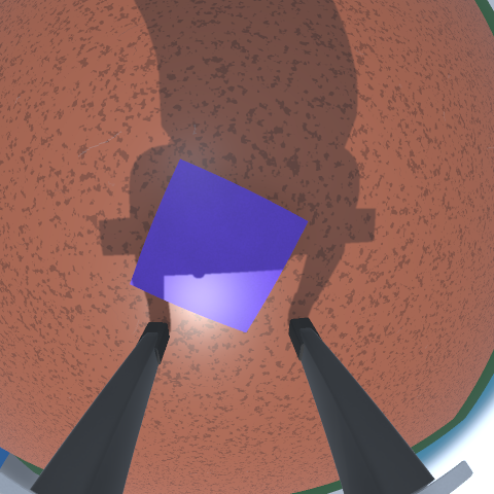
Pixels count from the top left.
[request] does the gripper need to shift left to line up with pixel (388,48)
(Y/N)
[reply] N.
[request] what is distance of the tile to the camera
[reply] About 0.092 meters.
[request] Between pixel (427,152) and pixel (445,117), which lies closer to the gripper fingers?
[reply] Pixel (427,152).
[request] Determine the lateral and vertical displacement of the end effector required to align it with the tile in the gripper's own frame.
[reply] 0.006 meters left, 0.041 meters up.
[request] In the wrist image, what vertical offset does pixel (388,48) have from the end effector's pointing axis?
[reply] 0.153 meters up.
